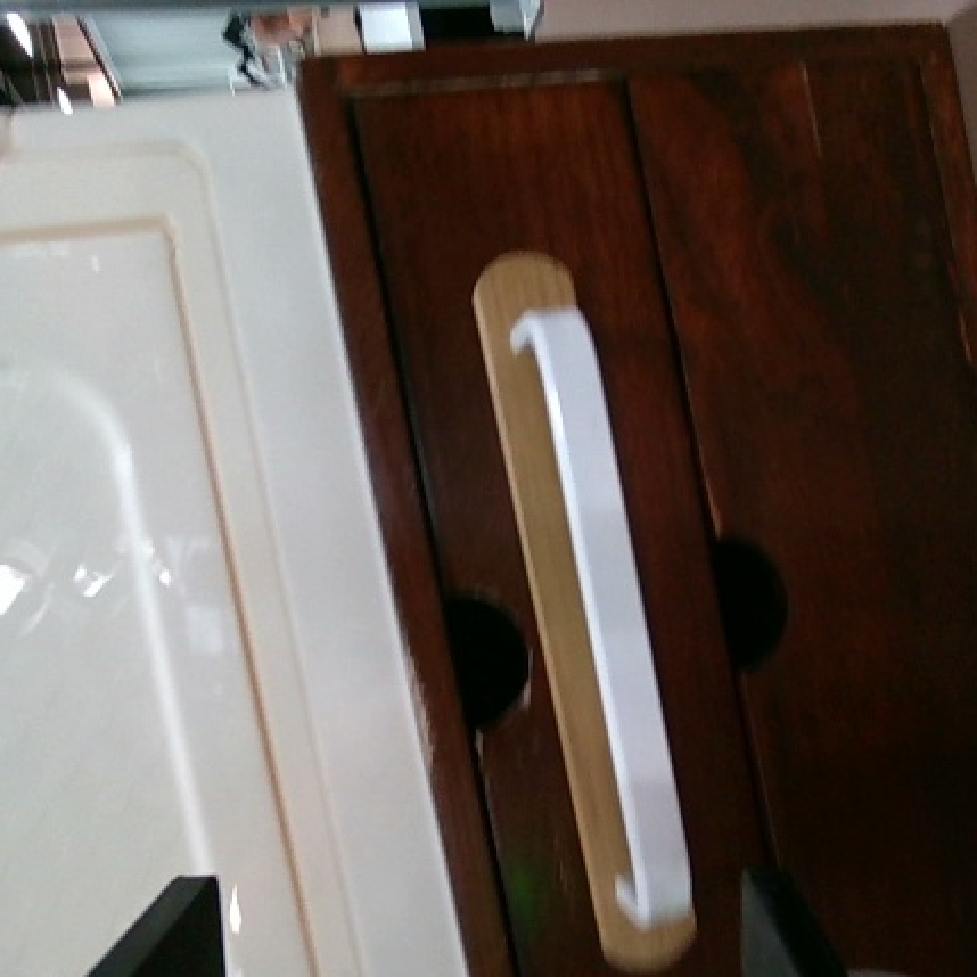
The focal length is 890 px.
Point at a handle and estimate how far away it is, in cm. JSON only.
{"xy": [604, 636], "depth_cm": 21.9}
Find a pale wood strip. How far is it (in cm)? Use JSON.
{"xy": [543, 593], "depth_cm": 24.4}
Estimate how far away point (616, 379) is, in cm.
25.1
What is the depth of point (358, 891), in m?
0.239
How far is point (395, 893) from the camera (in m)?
0.241
